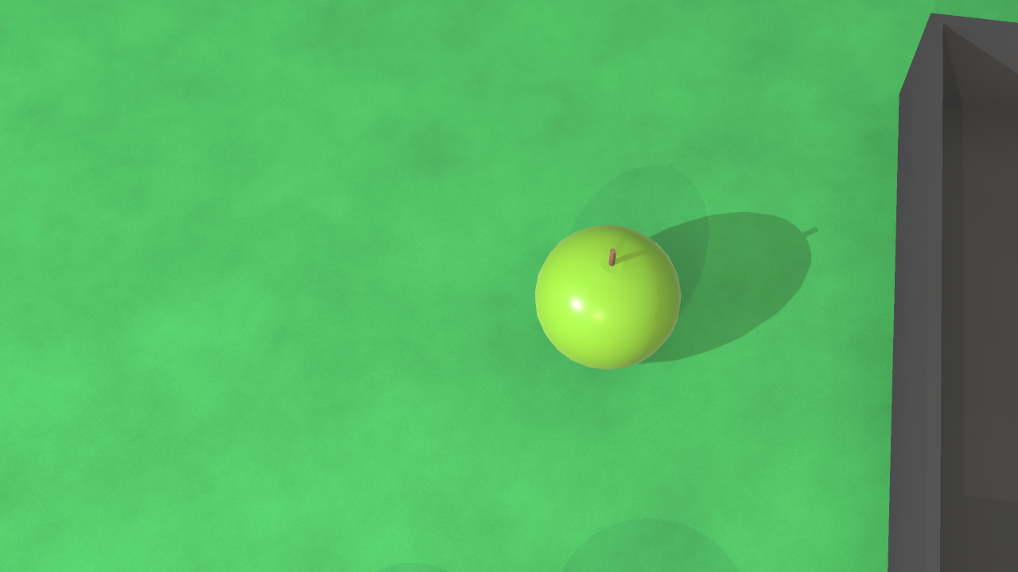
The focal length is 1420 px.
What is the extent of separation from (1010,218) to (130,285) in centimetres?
40.7

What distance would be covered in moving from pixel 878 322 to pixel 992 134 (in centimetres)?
12.0

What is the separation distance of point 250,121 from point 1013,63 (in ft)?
1.187

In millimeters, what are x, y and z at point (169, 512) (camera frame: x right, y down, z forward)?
(-142, 95, 592)

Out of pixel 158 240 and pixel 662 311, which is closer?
pixel 662 311

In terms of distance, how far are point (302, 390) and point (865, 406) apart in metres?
0.245

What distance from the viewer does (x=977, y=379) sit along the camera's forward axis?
0.616 metres

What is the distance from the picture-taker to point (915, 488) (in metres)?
0.548

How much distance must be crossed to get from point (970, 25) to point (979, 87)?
4.5 centimetres

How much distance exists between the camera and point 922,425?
550mm

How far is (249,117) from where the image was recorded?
2.264 ft

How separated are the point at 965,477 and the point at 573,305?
0.593 ft

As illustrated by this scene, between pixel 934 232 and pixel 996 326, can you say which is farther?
pixel 996 326

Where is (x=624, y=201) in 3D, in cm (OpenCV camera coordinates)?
(5.4, -4.0, 66.5)

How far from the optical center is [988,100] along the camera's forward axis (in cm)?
68.0

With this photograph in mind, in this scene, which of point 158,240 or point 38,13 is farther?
point 38,13

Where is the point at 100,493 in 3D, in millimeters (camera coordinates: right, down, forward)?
(-172, 88, 596)

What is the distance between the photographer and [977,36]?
643mm

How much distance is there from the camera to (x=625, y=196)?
26.25 inches

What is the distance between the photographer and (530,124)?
68.7 cm

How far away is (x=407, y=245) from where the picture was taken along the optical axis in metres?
0.654

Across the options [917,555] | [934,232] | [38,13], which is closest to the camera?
[917,555]

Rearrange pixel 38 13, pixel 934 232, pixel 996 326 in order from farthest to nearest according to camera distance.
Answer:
pixel 38 13 > pixel 996 326 > pixel 934 232
